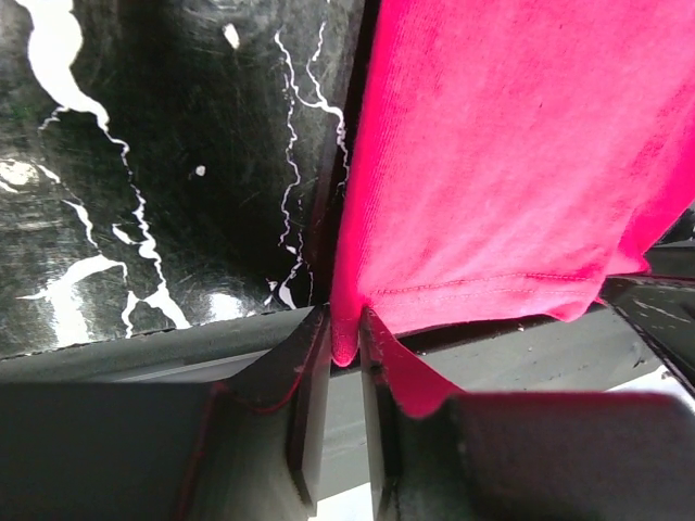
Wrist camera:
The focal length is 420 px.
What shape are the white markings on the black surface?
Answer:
Jagged, branching veins
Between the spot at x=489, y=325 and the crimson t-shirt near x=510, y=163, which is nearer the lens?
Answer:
crimson t-shirt near x=510, y=163
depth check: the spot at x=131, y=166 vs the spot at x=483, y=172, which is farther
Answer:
spot at x=483, y=172
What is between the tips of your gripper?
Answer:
The edge of the pinkish-red cloth
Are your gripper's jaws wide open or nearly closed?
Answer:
Nearly closed
